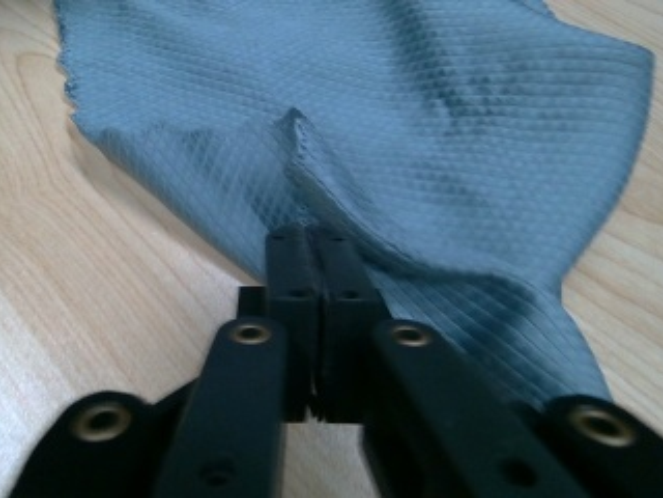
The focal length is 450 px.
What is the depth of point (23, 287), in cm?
11.3
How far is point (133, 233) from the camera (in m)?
0.12
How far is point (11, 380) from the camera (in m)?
0.10
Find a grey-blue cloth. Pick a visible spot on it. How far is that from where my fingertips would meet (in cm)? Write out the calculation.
Where the fingertips would meet: pixel (302, 275), depth ≈ 11.2 cm
Grey-blue cloth: pixel (427, 123), depth ≈ 13.2 cm
Ahead = object depth - fingertip depth = 13.2 - 11.2 = 2.0 cm
Right of the fingertips ≈ 3.9 cm
Down from the fingertips ≈ -4.3 cm
Distance = √(ahead² + right² + down²) = √(2.0² + 3.9² + (-4.3)²) = 6.1 cm
